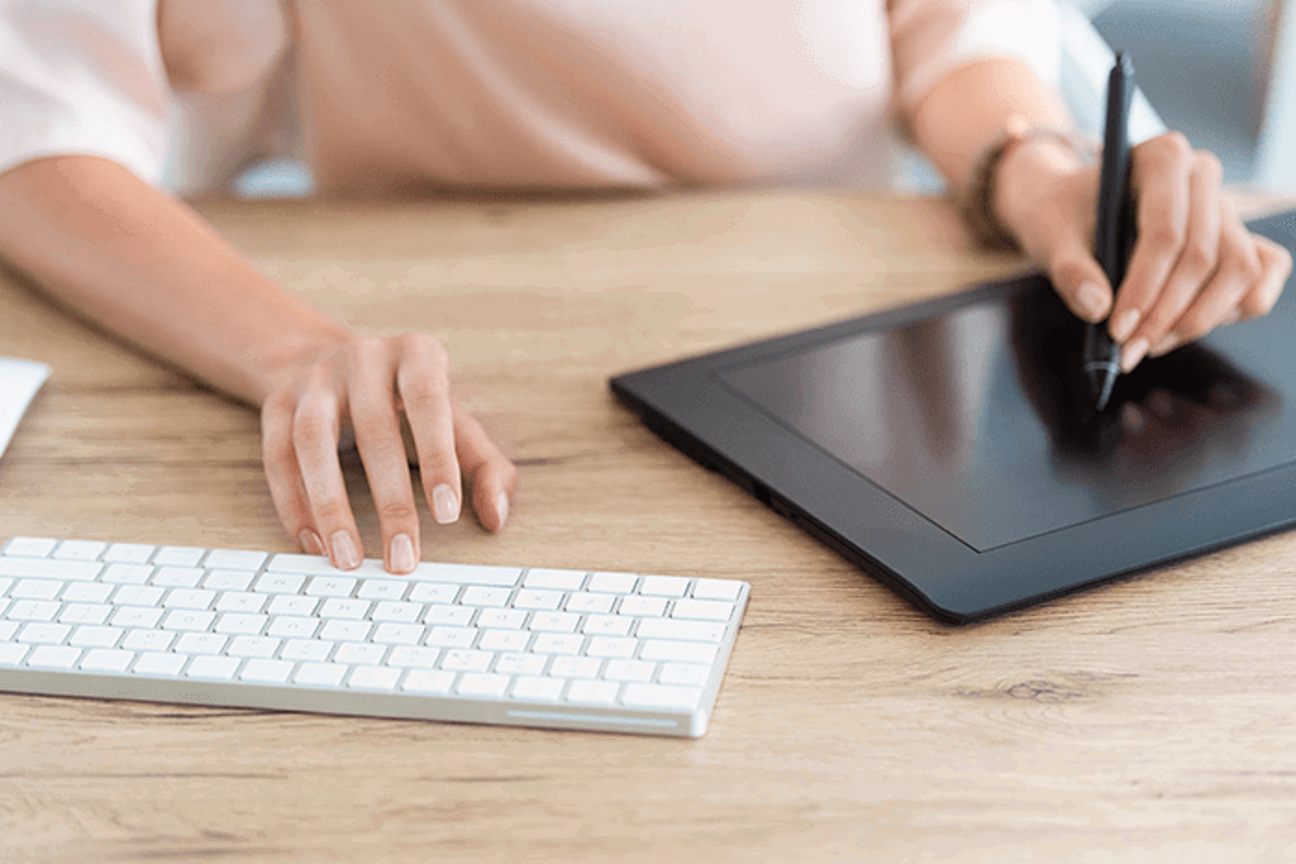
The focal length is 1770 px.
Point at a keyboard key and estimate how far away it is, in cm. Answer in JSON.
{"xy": [680, 629], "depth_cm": 60.4}
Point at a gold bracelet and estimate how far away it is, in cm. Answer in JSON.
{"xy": [989, 171], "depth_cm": 90.4}
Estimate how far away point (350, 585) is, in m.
0.634
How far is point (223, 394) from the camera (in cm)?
77.8
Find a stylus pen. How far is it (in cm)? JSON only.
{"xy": [1113, 222], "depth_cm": 77.1}
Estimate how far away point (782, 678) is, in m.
0.599
